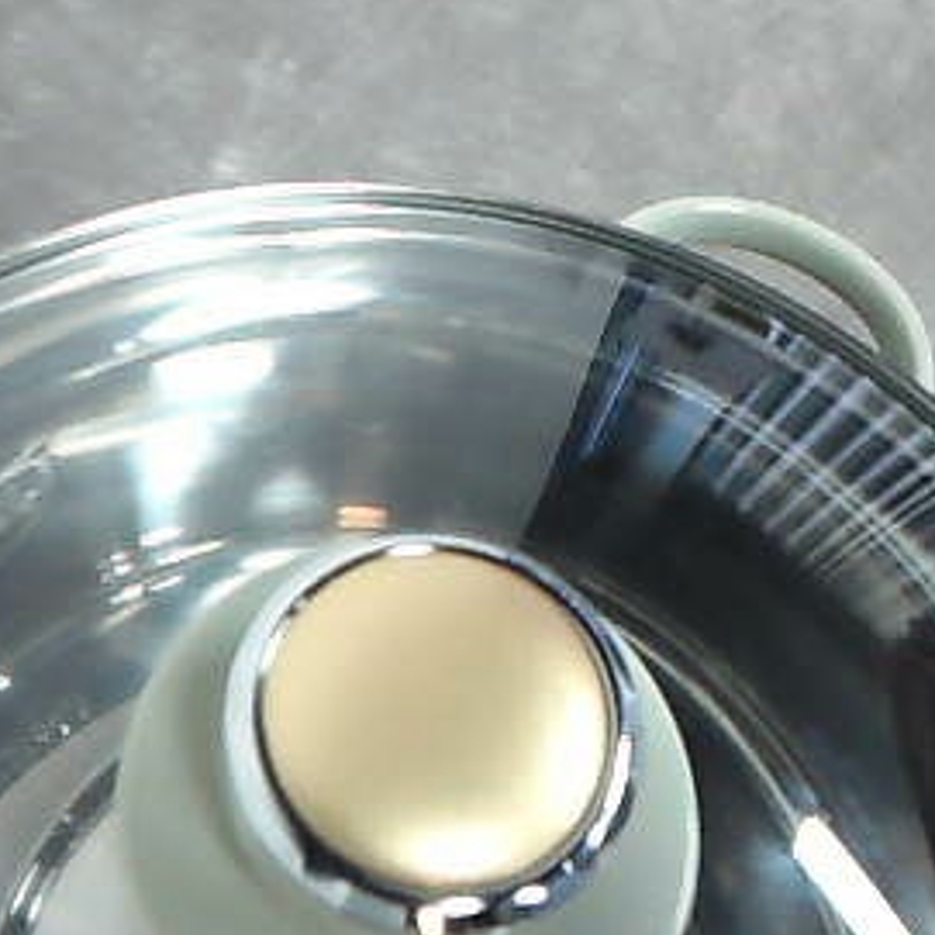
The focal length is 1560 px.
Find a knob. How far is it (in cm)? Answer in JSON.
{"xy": [426, 771], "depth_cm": 16.8}
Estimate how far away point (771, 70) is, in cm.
50.5
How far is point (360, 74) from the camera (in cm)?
49.0
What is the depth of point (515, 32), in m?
0.506
